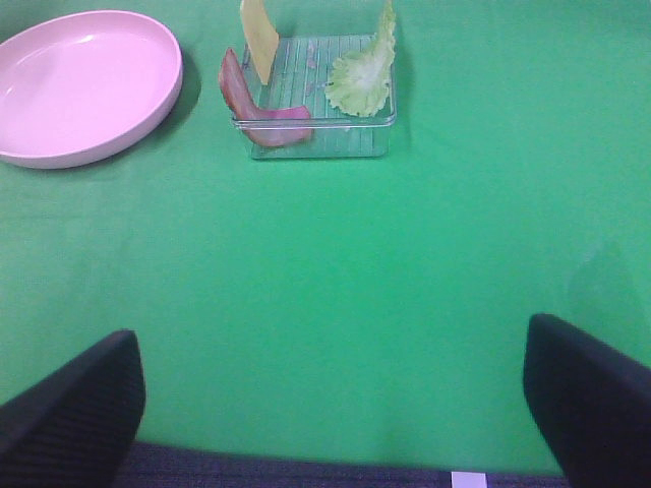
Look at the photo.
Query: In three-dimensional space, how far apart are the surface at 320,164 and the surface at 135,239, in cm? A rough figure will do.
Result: 16 cm.
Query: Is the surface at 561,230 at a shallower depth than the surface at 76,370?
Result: Nope.
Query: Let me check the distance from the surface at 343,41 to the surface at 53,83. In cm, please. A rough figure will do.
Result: 30 cm.
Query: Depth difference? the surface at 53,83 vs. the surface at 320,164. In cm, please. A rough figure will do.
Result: 7 cm.
